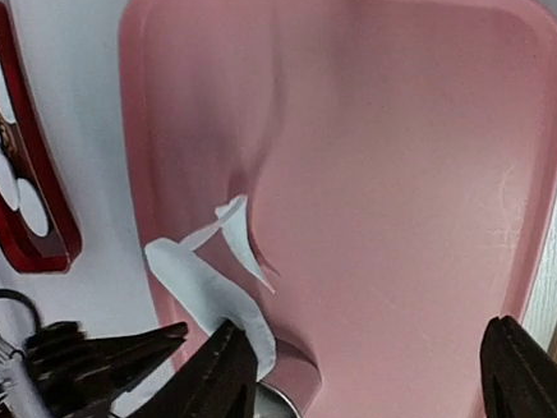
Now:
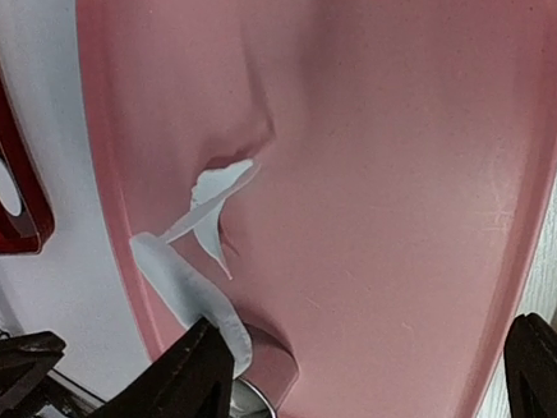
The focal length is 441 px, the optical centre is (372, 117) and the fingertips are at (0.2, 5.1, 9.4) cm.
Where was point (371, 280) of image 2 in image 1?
[392, 294]
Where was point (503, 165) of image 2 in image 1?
[510, 190]
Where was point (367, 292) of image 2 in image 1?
[388, 305]
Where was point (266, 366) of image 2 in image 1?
[292, 377]
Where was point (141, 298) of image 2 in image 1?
[169, 313]
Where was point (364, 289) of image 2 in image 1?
[386, 303]
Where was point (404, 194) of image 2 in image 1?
[422, 217]
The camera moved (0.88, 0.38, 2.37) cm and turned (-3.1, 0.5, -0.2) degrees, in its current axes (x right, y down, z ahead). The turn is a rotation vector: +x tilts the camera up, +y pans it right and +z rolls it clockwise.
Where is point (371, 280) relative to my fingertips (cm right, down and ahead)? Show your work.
Match in image 1: (392, 294)
Lens distortion: too large to triangulate
Estimated depth ≈ 18.4 cm
Right of the camera ≈ -0.1 cm
Down from the camera ≈ 7.1 cm
Offset = (right, down, depth) − fingertips = (-0.1, 7.1, 18.4) − (0.2, 5.1, 9.4) = (-0.3, 2.0, 9.0) cm
Between the fingers? no
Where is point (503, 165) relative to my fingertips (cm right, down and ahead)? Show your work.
Match in image 1: (510, 190)
Lens distortion: small
Corrected for the turn = (510, 190) rotated by (3.1, -0.5, 0.2) degrees = (505, 166)
Parallax in x = 505 − 503 = 2 px, too small to triangulate
Estimated depth ≈ 15.1 cm
Right of the camera ≈ 4.7 cm
Down from the camera ≈ 1.7 cm
Offset = (right, down, depth) − fingertips = (4.7, 1.7, 15.1) − (0.2, 5.1, 9.4) = (4.5, -3.4, 5.7) cm
Between the fingers? no
